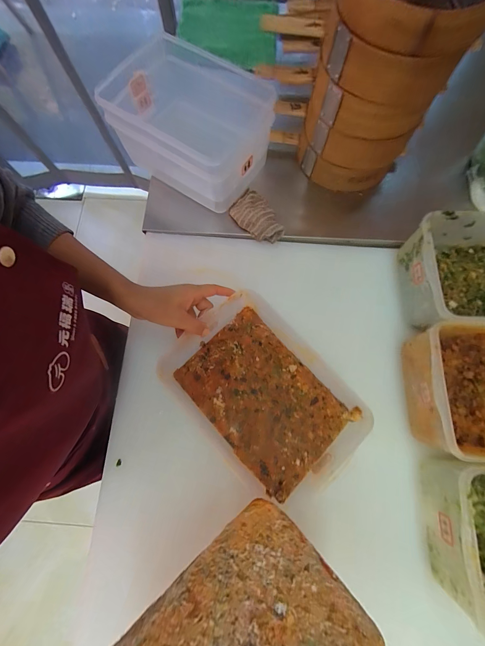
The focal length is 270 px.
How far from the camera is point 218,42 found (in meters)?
0.687

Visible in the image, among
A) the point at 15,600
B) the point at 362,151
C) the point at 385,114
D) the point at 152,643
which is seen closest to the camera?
the point at 152,643

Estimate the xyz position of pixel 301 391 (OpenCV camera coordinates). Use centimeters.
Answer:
(8.8, 10.2, 40.7)

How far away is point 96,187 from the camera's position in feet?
4.897

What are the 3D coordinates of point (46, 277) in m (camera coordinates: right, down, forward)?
(-0.168, -0.039, 0.234)

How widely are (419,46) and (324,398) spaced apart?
1.556ft

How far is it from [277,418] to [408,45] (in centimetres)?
52.5

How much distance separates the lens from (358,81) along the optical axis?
37.6 centimetres

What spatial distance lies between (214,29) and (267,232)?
0.622 meters

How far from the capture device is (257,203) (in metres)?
0.534

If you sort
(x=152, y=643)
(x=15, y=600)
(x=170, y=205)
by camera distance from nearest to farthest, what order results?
1. (x=152, y=643)
2. (x=170, y=205)
3. (x=15, y=600)

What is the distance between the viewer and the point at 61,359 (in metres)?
0.241

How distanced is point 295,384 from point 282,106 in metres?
0.504

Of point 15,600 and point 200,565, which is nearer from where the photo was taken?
point 200,565

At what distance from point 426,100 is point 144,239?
136.3cm

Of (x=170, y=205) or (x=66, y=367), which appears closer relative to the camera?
(x=66, y=367)

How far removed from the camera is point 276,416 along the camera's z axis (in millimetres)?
395

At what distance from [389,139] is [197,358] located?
47.4 cm

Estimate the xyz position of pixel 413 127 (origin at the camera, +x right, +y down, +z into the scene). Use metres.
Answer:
(0.279, -0.320, 0.445)

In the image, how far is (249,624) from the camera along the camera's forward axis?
0.247 metres

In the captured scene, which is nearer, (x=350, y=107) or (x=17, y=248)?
(x=17, y=248)

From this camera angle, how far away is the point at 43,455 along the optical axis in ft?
0.813

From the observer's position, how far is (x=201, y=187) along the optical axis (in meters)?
0.488
